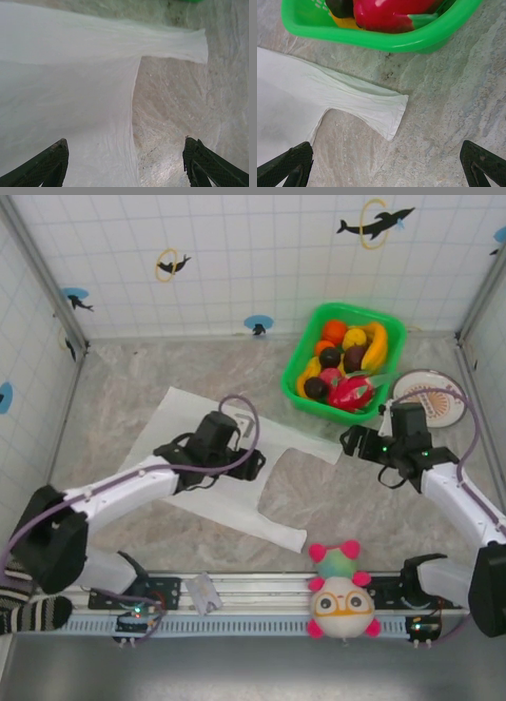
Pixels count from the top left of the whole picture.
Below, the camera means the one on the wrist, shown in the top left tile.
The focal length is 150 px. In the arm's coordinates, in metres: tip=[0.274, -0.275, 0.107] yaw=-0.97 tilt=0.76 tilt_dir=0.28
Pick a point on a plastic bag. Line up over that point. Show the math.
Plastic bag: pixel (70, 97)
Where the gripper would land: (102, 138)
Offset right in the image ≈ -0.042 m
Offset up in the image ≈ 0.050 m
Image right, in the arm's axes = (cos(yaw), sin(yaw)) = (cos(-0.97), sin(-0.97)) = (0.565, -0.825)
Image up, in the arm's axes = (-sin(yaw), cos(yaw)) = (0.825, 0.565)
Move = offset right * image right + offset up * image up = -0.042 * (0.565, -0.825) + 0.050 * (0.825, 0.565) = (0.018, 0.063) m
Target = tip + move = (0.274, -0.275) + (0.018, 0.063) = (0.292, -0.212) m
Distance to move = sqrt(0.018^2 + 0.063^2) = 0.066 m
Lined up to begin with (within 0.02 m)? 0.066 >= 0.02, so no
